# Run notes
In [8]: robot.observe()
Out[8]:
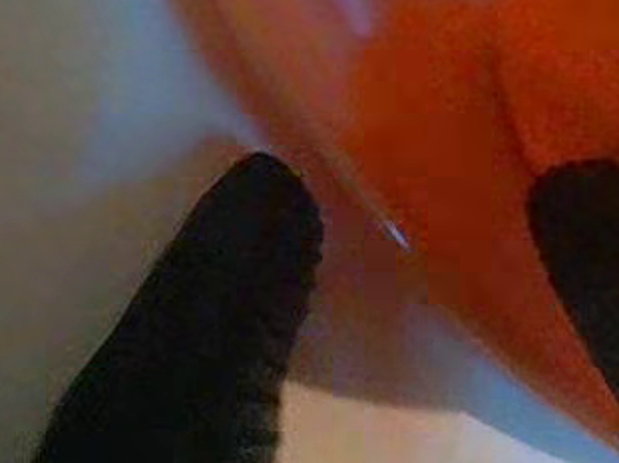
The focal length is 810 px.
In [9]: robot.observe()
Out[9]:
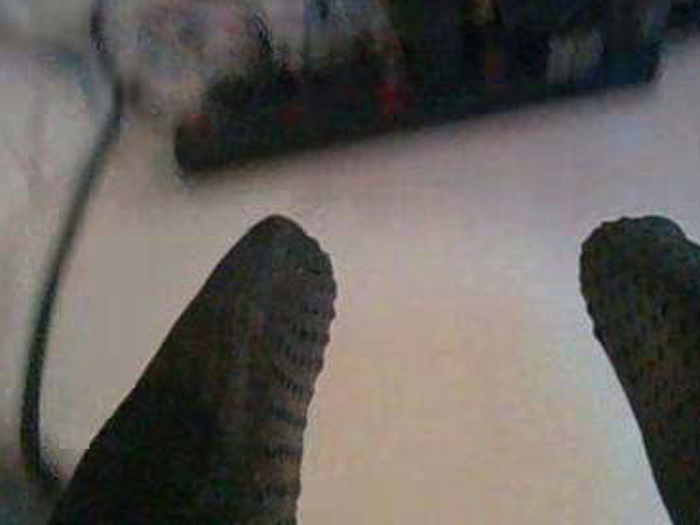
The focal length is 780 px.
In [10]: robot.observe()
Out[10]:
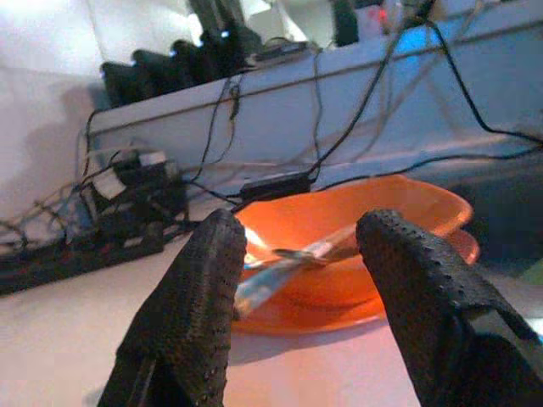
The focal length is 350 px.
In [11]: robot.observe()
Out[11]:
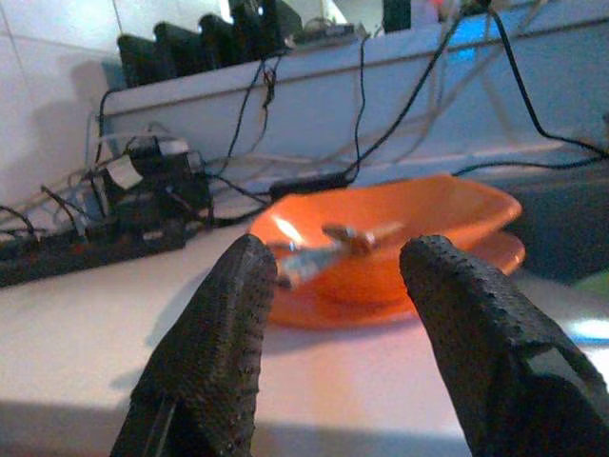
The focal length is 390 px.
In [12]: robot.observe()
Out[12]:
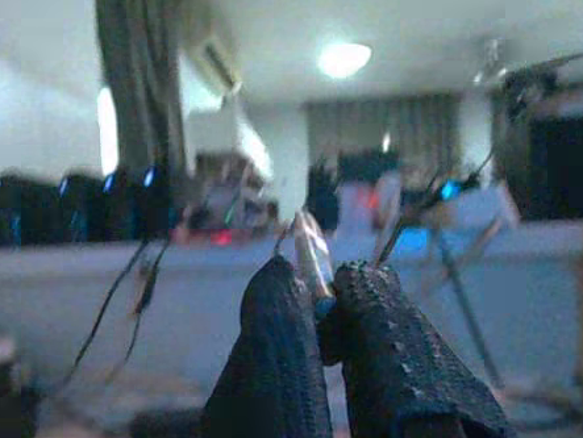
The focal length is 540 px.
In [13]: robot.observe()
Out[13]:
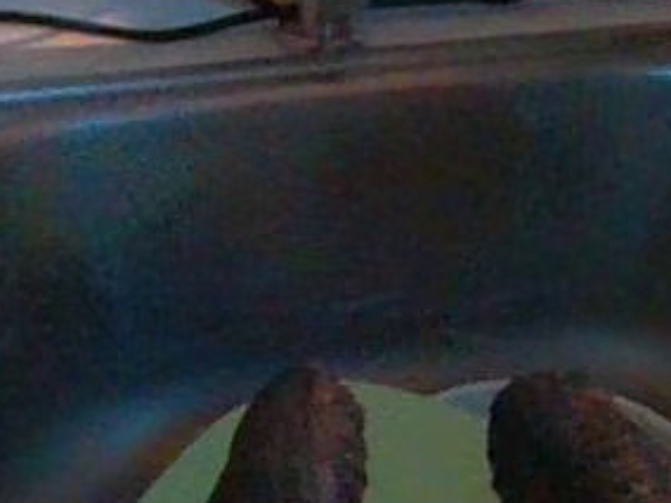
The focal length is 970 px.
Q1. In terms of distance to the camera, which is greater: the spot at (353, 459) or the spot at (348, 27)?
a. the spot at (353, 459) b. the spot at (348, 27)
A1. b. the spot at (348, 27)

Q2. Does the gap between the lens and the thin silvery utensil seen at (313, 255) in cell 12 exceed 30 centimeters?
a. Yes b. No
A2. b. No

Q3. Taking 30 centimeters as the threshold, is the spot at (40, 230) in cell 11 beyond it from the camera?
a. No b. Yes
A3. b. Yes

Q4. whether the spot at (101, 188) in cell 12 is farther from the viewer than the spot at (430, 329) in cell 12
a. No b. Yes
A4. b. Yes

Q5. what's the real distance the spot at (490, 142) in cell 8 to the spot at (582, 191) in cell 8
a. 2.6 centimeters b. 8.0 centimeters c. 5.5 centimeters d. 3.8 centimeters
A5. d. 3.8 centimeters

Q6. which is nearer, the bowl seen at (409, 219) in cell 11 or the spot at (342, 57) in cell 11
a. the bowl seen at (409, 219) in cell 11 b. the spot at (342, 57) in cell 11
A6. a. the bowl seen at (409, 219) in cell 11

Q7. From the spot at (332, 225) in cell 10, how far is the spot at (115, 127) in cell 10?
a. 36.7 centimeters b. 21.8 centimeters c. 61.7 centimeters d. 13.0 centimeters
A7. c. 61.7 centimeters

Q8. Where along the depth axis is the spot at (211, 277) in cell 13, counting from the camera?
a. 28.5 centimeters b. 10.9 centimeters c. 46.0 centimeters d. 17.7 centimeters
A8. c. 46.0 centimeters

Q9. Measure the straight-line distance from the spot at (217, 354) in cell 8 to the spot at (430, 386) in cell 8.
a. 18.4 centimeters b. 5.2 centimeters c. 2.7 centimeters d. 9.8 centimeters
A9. b. 5.2 centimeters

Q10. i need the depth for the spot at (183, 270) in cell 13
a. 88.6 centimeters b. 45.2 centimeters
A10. b. 45.2 centimeters

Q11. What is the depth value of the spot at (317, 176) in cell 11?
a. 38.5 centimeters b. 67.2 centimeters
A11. b. 67.2 centimeters

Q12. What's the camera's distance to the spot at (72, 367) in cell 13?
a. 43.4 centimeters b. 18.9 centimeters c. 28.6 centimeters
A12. a. 43.4 centimeters

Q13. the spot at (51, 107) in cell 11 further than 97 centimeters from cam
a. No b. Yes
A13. a. No

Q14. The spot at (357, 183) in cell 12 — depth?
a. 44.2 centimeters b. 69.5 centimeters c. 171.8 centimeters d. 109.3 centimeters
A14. b. 69.5 centimeters

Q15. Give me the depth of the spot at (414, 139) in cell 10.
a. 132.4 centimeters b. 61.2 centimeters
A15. b. 61.2 centimeters

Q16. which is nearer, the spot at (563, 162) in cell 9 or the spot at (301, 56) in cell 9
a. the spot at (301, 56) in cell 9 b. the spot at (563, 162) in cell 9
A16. b. the spot at (563, 162) in cell 9

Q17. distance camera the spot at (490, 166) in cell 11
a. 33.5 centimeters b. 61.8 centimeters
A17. b. 61.8 centimeters

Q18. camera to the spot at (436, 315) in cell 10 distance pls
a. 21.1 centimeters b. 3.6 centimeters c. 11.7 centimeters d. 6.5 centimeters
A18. d. 6.5 centimeters

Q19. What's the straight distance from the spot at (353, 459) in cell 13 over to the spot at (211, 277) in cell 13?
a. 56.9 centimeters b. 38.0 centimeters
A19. b. 38.0 centimeters

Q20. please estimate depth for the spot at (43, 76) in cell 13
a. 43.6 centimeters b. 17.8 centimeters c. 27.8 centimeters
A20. a. 43.6 centimeters

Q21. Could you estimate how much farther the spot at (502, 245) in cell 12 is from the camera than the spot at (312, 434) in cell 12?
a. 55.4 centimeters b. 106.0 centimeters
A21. a. 55.4 centimeters

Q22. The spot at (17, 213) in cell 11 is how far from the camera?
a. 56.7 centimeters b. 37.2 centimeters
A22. a. 56.7 centimeters

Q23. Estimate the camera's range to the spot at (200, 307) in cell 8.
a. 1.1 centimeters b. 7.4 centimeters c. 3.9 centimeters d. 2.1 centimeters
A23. b. 7.4 centimeters

